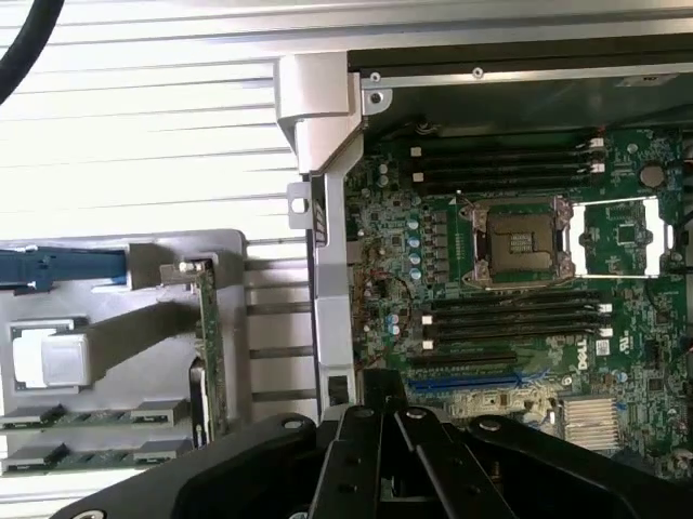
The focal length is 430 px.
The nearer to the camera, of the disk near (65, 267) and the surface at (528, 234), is the disk near (65, 267).
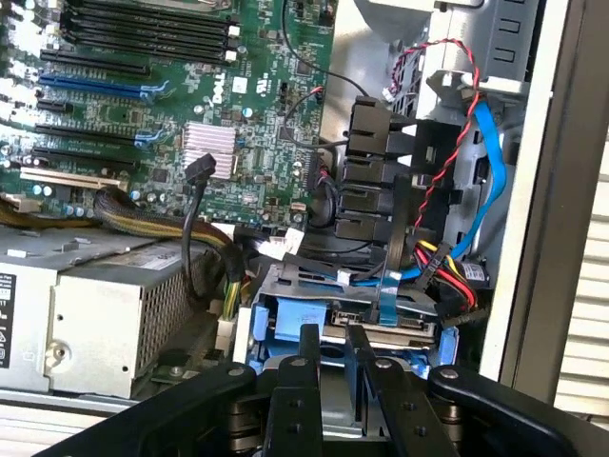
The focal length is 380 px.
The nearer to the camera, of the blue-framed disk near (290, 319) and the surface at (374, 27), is the blue-framed disk near (290, 319).
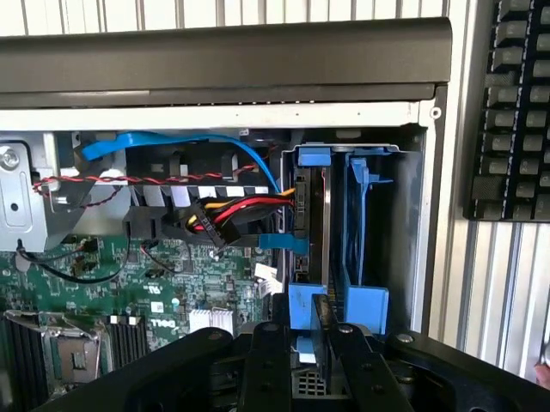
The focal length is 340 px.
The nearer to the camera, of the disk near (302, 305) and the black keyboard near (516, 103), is the disk.
